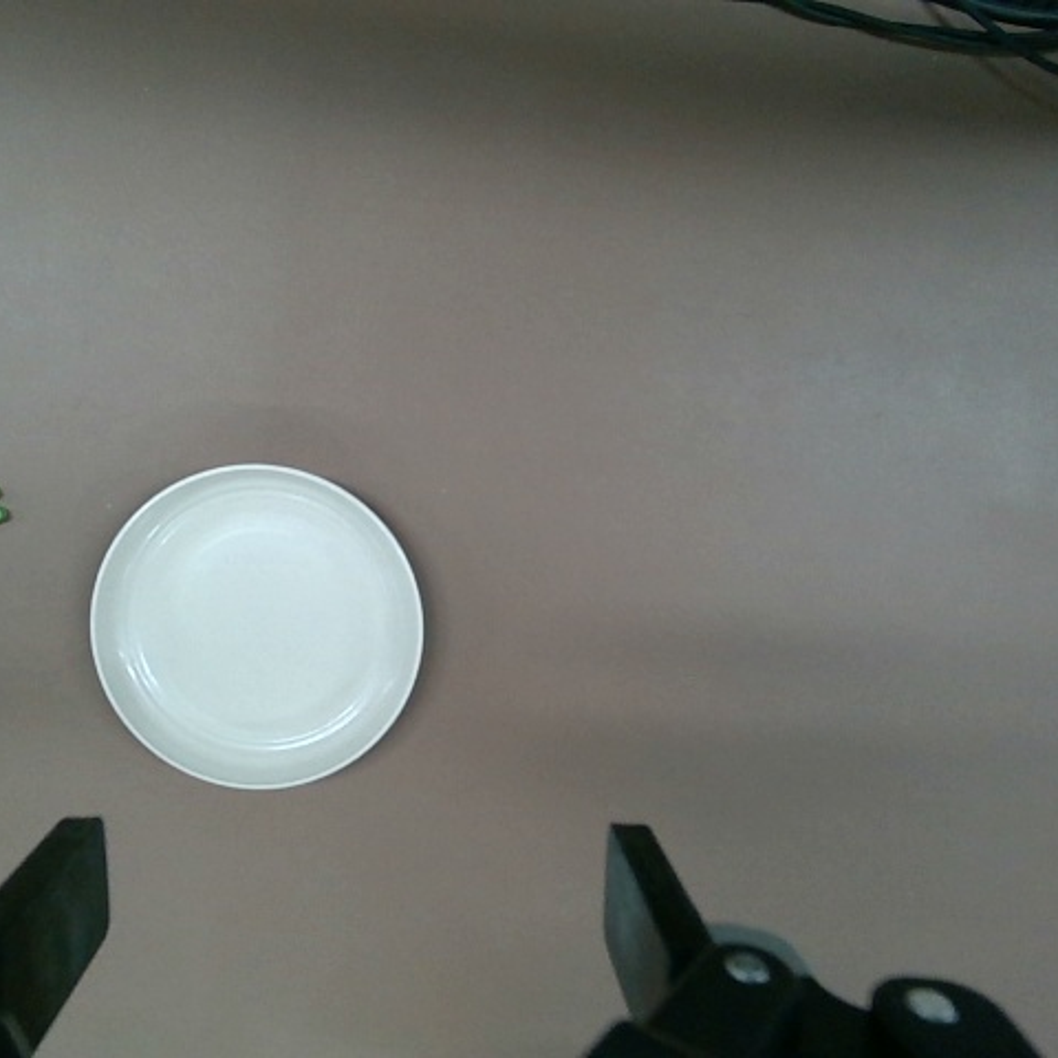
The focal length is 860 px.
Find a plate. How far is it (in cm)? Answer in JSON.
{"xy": [254, 605], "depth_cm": 52.9}
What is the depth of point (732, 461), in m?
0.528
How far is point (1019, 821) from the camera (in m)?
0.553
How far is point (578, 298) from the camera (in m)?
0.517
